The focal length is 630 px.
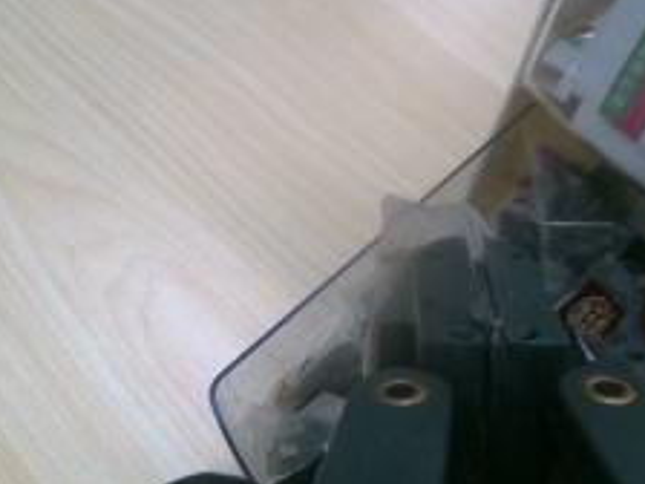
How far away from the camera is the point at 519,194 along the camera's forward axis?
0.669 ft

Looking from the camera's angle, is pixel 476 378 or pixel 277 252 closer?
pixel 476 378

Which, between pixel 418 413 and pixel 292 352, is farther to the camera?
pixel 292 352

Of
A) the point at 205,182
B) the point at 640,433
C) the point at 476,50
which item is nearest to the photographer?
the point at 640,433

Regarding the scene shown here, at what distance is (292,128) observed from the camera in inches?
11.99

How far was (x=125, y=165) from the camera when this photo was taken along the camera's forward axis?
0.279 meters

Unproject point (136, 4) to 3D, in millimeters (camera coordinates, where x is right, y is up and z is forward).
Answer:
(-96, 126, 347)

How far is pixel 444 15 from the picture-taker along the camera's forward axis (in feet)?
1.245

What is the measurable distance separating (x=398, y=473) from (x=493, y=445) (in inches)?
0.98

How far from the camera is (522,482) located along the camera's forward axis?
0.255ft

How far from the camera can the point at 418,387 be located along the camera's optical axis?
0.073 m

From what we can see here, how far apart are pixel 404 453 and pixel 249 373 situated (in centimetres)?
11.0

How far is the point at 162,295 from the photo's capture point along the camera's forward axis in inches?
9.53

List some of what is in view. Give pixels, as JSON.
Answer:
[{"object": "thin clear sachet", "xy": [418, 237]}, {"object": "clear bin", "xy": [289, 361]}]

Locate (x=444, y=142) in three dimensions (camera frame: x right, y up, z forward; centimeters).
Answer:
(6.3, 5.0, 31.3)

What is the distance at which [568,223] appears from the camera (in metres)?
0.190

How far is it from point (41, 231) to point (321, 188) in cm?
11.1
